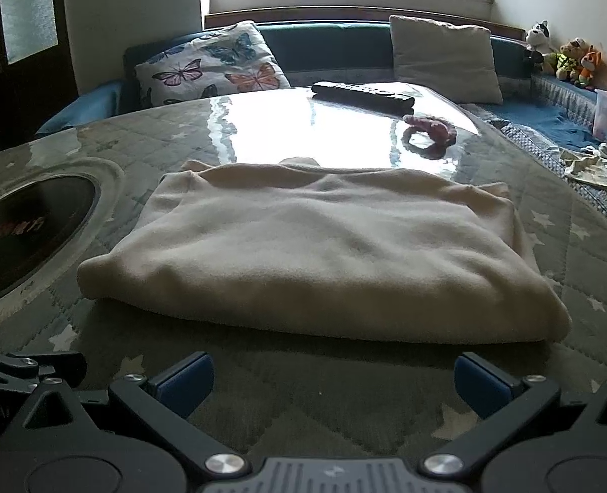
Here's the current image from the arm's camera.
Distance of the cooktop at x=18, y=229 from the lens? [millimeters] 314
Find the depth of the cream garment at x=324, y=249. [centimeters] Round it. 21
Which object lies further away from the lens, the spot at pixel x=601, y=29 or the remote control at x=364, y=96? spot at pixel x=601, y=29
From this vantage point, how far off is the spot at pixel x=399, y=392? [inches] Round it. 6
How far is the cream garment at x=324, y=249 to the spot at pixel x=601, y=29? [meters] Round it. 2.25
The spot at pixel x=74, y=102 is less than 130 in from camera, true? Yes.
